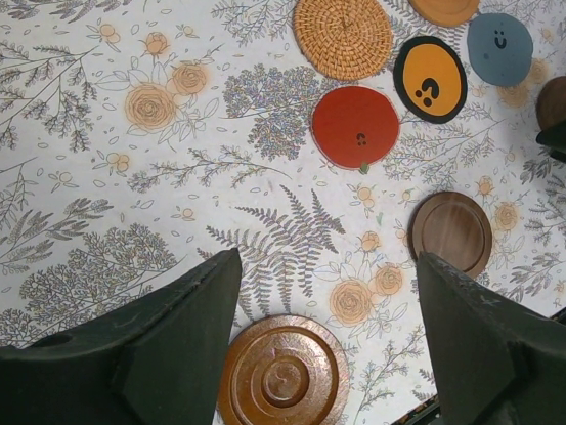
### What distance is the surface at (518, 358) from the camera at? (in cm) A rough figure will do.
7 centimetres

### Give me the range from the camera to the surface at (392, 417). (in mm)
384 millimetres

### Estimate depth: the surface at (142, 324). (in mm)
87 millimetres

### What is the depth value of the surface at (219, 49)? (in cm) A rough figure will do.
39 centimetres

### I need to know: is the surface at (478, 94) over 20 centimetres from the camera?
yes

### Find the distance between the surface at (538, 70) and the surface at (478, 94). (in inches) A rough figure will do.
4 inches

